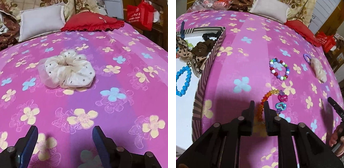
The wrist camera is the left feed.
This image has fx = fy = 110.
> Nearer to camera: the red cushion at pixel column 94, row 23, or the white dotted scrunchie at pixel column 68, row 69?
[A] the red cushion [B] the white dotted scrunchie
B
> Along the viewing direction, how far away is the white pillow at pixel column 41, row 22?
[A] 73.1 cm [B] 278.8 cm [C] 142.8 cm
A
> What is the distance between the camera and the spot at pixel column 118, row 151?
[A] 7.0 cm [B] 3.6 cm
A
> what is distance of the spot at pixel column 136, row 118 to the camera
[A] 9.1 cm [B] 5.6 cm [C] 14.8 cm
C
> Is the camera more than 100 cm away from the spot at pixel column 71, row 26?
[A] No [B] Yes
A
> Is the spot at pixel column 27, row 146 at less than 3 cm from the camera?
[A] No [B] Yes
A
